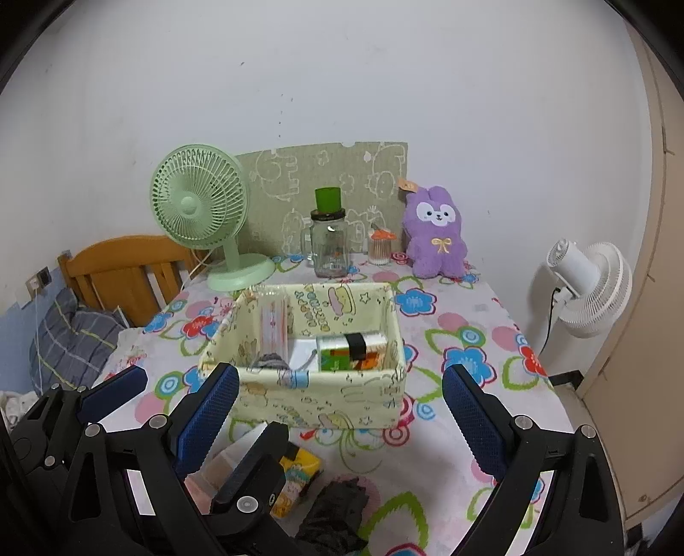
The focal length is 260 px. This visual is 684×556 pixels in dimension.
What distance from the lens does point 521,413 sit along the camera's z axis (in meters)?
0.236

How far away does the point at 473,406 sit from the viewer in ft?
0.261

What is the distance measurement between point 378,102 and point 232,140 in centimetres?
36.3

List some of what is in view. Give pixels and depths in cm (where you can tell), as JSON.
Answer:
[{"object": "green tissue pack", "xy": [351, 352], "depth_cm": 25.6}, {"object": "purple plush", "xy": [435, 233], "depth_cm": 50.8}, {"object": "pale yellow fabric box", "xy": [324, 397], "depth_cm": 22.1}, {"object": "yellow cartoon tissue pack", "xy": [299, 478], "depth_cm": 18.9}, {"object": "white fan", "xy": [589, 282]}, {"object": "dark crumpled cloth", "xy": [337, 513], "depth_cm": 15.8}]

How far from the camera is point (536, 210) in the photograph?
0.564m

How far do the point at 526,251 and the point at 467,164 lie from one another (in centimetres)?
32.2

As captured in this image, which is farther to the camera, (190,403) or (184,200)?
(184,200)

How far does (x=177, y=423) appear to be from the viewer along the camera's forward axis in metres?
0.066

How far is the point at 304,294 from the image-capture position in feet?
1.106

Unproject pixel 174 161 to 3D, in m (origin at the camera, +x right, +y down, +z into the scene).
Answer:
(-0.297, -0.238, 0.361)

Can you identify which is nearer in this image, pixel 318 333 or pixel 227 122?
pixel 318 333

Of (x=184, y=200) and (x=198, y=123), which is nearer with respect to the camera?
(x=184, y=200)

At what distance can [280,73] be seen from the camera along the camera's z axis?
1.458ft

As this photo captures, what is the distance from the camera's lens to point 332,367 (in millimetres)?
262

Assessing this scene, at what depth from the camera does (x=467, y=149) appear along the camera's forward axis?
20.27 inches

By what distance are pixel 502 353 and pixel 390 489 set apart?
25.0 centimetres

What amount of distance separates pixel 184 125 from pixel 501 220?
890mm

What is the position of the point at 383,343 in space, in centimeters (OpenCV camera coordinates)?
(4.4, 5.1, 26.0)
